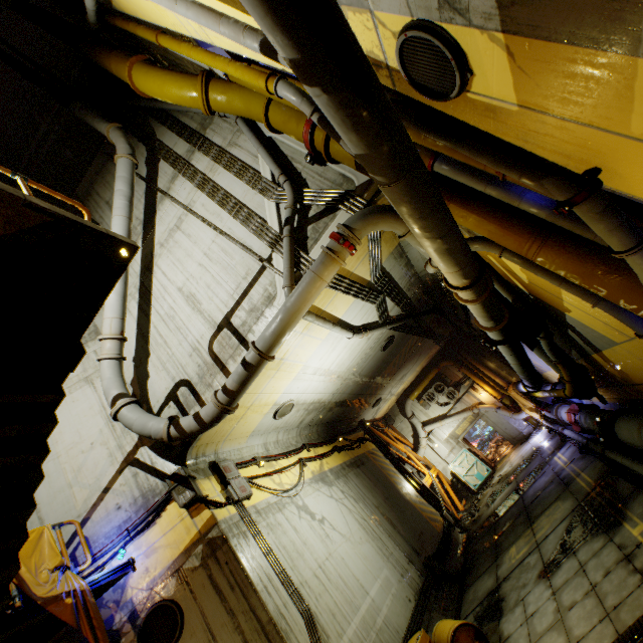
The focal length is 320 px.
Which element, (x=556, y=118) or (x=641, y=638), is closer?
(x=556, y=118)

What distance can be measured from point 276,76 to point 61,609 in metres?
9.74

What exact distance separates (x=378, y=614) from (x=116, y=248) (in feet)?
32.7

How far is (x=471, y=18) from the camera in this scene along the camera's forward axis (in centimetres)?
255

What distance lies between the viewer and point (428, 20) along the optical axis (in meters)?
2.82

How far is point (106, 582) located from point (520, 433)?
827 inches

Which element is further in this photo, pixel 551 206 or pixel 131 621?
pixel 131 621

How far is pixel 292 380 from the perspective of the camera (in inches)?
381

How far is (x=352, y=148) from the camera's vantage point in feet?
9.84

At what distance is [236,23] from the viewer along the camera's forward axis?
14.2ft

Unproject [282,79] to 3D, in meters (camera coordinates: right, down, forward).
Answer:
(-0.64, -4.00, 5.33)

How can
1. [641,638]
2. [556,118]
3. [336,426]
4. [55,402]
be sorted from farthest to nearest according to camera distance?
1. [336,426]
2. [55,402]
3. [641,638]
4. [556,118]

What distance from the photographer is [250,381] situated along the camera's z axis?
695cm

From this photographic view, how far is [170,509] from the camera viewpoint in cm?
736

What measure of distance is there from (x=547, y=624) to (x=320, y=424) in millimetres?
9540

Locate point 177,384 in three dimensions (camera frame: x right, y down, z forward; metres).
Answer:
(-3.80, 1.65, 8.47)

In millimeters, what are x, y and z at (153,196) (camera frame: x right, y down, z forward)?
(-5611, -4170, 10719)

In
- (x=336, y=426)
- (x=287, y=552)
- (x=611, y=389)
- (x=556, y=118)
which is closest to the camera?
(x=556, y=118)

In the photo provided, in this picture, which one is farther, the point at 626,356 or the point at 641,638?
the point at 626,356

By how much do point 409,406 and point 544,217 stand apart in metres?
19.8

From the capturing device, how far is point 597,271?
421cm

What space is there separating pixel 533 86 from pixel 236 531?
8.96 metres

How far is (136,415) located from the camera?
7.49 meters
